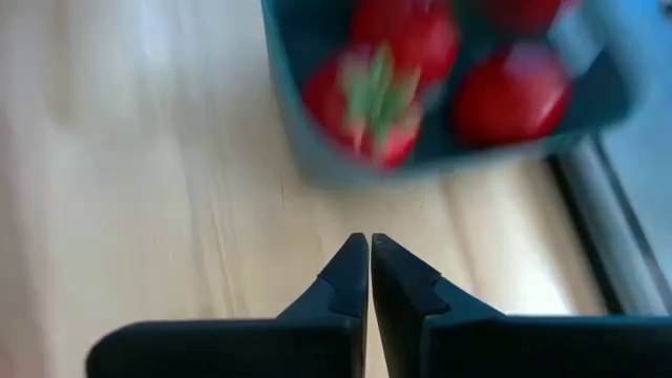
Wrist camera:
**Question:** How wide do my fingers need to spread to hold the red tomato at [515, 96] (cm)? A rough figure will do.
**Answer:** 7 centimetres.

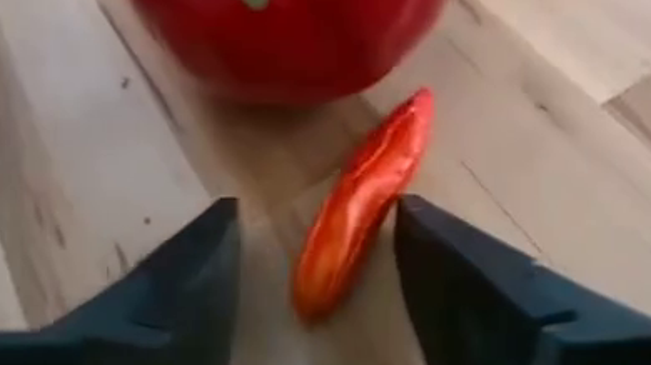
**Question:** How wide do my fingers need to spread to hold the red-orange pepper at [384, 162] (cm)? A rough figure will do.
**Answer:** 1 centimetre.

